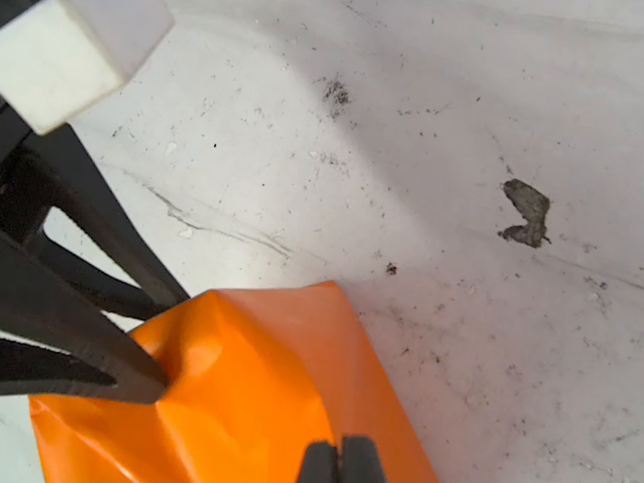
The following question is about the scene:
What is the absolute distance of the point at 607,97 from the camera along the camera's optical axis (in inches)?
9.49

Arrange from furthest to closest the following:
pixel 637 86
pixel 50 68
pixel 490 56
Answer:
1. pixel 490 56
2. pixel 637 86
3. pixel 50 68

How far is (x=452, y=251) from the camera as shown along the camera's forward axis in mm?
270

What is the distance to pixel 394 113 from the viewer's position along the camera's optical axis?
286mm

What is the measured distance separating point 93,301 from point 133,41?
4.69 inches

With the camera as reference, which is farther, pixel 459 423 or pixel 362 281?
pixel 362 281

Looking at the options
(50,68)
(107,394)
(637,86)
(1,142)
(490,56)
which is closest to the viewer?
(50,68)

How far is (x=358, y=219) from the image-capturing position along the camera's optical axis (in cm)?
29.2

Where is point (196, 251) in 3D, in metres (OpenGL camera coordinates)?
(-0.078, -0.004, -0.338)

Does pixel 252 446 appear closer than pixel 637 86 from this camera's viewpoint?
Yes

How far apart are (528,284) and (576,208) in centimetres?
4.0

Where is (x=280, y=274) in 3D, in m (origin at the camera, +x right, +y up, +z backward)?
(-0.024, -0.016, -0.311)

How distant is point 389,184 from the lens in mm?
285

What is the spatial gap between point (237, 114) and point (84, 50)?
9.38 inches

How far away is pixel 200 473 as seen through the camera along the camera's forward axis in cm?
17.4

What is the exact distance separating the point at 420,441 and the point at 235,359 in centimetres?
14.0

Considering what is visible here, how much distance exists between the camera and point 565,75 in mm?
249

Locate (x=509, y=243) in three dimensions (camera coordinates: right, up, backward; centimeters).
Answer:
(9.2, 0.0, -25.8)

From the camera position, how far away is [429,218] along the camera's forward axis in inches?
10.84

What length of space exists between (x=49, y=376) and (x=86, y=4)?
119 mm

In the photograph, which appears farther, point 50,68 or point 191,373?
point 191,373

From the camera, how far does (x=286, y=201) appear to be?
0.312 metres

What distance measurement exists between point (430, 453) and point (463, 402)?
2.9 cm
